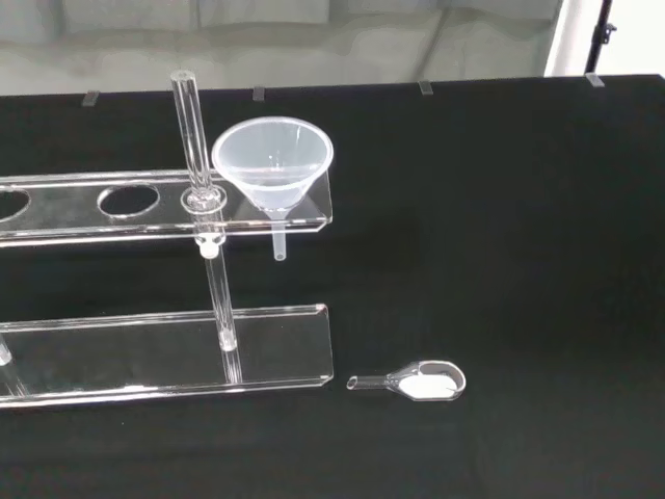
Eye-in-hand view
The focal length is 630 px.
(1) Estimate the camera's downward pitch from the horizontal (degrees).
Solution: 41°
